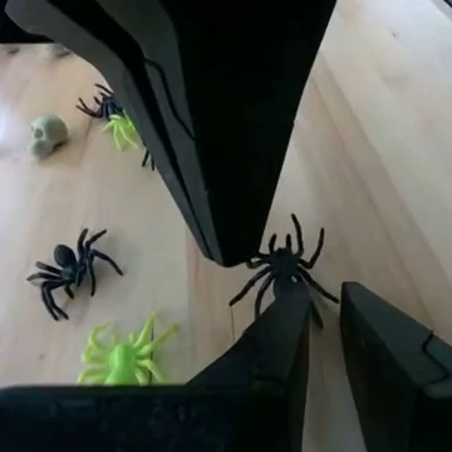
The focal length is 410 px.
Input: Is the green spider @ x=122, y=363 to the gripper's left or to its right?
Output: left
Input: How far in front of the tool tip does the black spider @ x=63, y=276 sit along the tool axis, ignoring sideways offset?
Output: 0.019 metres
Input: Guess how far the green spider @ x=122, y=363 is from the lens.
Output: 0.105 metres
